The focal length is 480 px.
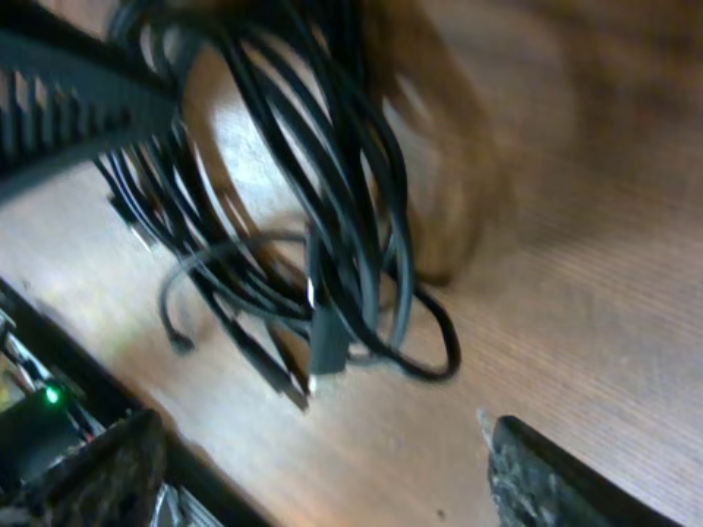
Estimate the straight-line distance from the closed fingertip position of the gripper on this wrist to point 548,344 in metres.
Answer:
0.061

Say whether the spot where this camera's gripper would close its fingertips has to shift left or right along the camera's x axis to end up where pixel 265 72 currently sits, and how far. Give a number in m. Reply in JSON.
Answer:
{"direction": "left", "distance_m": 0.019}

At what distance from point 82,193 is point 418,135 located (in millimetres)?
212

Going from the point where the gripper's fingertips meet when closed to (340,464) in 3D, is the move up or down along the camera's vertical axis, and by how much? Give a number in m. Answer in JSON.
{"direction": "down", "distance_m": 0.058}

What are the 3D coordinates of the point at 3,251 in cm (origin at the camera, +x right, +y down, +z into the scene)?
(-32.3, -1.2, 42.4)

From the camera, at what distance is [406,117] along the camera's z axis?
114 millimetres

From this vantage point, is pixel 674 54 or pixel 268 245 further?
pixel 268 245

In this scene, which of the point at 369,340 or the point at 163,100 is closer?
the point at 369,340

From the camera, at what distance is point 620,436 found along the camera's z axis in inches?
4.75

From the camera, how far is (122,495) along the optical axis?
7.6cm

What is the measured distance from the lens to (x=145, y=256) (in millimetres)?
241

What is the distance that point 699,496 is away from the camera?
0.116 metres

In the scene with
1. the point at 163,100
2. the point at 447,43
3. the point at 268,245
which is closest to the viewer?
the point at 447,43

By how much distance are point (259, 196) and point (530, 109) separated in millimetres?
94

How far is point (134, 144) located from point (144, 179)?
0.047 m

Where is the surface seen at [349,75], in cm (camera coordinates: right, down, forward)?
(-0.1, -4.5, 11.3)

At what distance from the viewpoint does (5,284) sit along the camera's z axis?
0.482 meters

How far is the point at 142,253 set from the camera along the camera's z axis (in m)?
0.240

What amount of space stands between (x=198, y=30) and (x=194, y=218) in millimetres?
75

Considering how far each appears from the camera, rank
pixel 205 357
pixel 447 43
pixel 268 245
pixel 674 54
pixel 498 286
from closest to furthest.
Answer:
pixel 674 54, pixel 447 43, pixel 498 286, pixel 268 245, pixel 205 357

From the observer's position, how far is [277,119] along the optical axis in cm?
12.5

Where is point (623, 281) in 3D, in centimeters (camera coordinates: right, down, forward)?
(5.7, 0.4, 10.2)

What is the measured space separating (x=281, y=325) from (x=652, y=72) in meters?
0.141

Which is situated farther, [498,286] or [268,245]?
[268,245]

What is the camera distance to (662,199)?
9.1cm

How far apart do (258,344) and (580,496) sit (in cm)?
16.1

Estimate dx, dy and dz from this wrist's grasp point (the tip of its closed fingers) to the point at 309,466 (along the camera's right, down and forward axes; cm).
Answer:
(-1.7, 6.7, 14.3)
